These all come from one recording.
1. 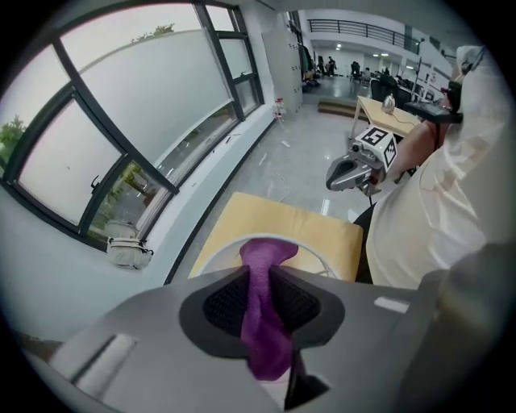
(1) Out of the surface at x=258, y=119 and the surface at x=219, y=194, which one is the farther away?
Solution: the surface at x=258, y=119
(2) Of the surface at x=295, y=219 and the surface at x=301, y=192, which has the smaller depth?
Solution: the surface at x=295, y=219
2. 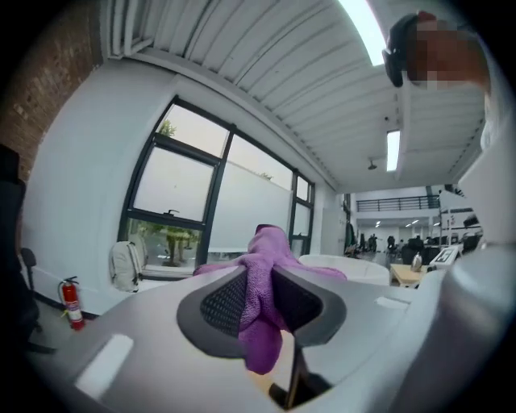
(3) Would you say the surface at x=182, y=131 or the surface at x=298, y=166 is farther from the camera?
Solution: the surface at x=298, y=166
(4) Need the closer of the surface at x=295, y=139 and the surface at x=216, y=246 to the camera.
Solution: the surface at x=216, y=246
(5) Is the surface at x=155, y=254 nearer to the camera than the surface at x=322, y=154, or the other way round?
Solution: the surface at x=155, y=254
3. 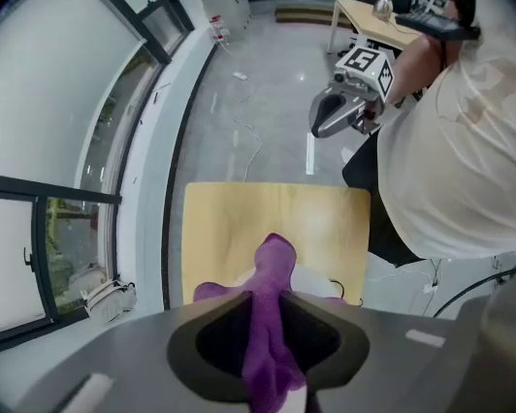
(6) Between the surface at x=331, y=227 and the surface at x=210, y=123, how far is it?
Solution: approx. 1.53 meters
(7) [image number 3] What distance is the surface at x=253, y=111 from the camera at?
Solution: approx. 1.33 meters
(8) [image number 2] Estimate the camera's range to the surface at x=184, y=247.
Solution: approx. 1.27 meters
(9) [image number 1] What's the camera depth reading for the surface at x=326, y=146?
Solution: approx. 1.71 meters
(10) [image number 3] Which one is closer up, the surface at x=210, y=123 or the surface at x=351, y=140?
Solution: the surface at x=351, y=140
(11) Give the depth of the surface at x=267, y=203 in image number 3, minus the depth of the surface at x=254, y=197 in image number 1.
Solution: -0.14 meters
